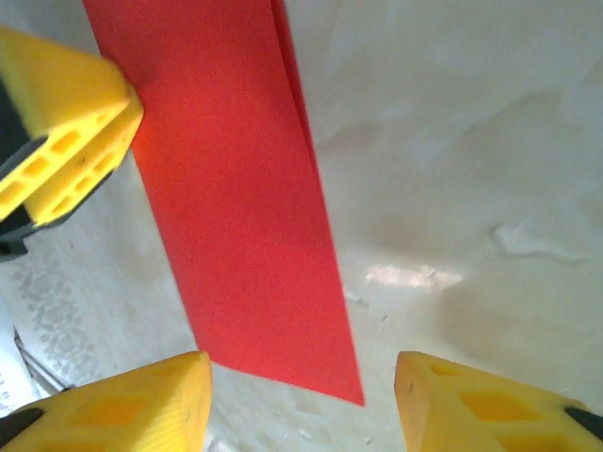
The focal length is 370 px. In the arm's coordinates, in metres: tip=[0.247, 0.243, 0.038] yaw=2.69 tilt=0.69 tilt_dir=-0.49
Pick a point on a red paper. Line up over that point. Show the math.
Red paper: at (224, 155)
Spot straight below the gripper: (364, 314)
Offset right in the image ~ -0.058 m
Offset up in the image ~ 0.041 m
Image right, in the arm's axes = (cos(yaw), sin(yaw)) = (cos(2.69), sin(2.69)) = (-0.900, 0.436)
Image up, in the arm's axes = (-sin(yaw), cos(yaw)) = (-0.436, -0.900)
Move = offset right * image right + offset up * image up = -0.058 * (-0.900, 0.436) + 0.041 * (-0.436, -0.900) = (0.034, -0.062) m
New position = tip + move = (0.247, 0.243) + (0.034, -0.062) = (0.281, 0.181) m
Length of the move = sqrt(0.034**2 + (-0.062)**2) = 0.071 m
Lined up already (within 0.02 m)? 0.071 >= 0.02, so no
